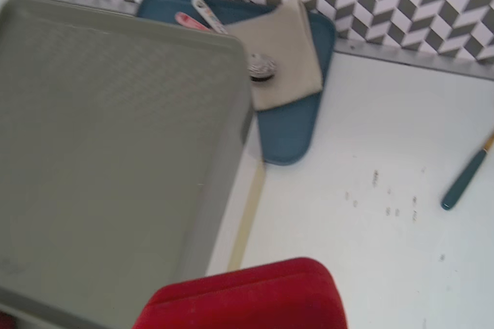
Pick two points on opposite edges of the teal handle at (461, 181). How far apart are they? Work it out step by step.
Physical size ≈ 8.9 cm
Endpoints: (444, 208), (484, 149)
Apparent size = √((484 − 444)² + (208 − 149)²) = 71 px
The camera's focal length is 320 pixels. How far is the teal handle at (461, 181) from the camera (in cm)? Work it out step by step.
Distance = focal length × physical size ÷ apparent size = 320 × 8.9 ÷ 71 = 40.1 cm
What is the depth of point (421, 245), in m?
0.385
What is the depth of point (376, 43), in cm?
45.8
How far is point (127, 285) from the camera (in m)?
0.188
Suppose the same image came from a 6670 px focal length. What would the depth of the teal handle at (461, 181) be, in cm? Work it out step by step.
Distance = focal length × physical size ÷ apparent size = 6670 × 8.9 ÷ 71 = 836.1 cm
